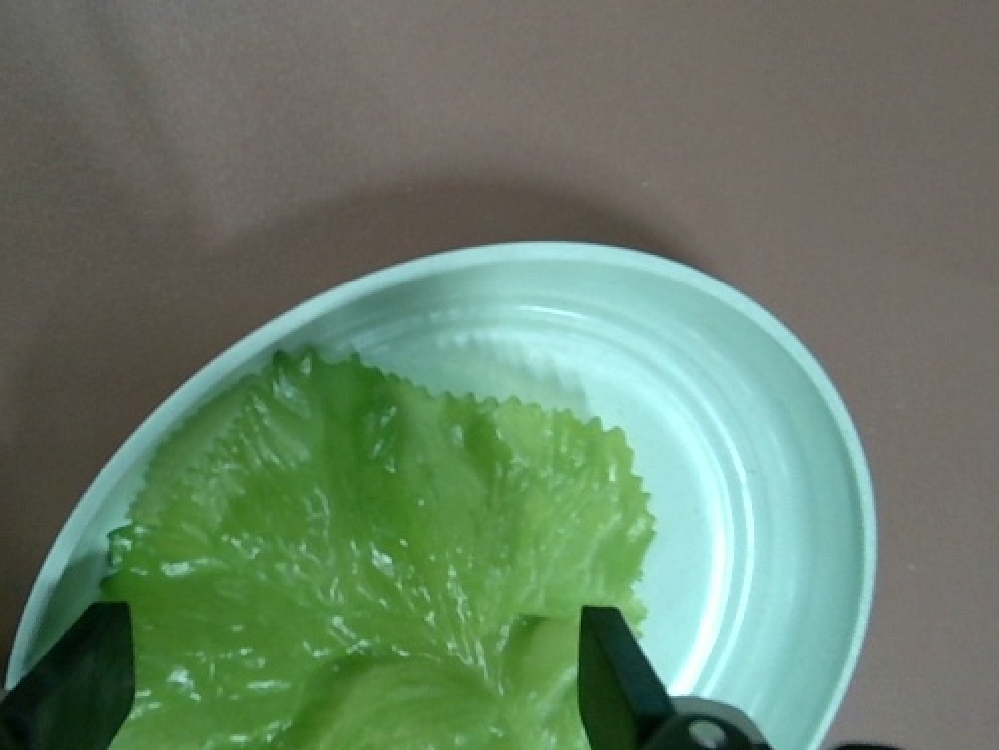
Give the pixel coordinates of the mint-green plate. x=757, y=450
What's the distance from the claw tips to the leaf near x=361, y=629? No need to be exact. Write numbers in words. One centimetre
